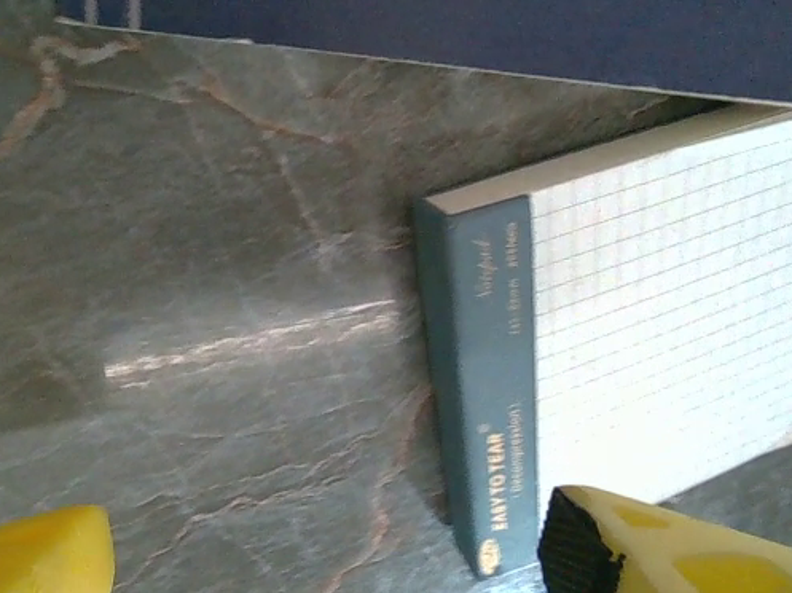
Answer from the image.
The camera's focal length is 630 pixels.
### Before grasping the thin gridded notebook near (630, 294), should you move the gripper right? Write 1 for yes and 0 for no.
1

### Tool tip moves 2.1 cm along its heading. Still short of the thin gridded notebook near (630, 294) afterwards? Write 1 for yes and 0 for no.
1

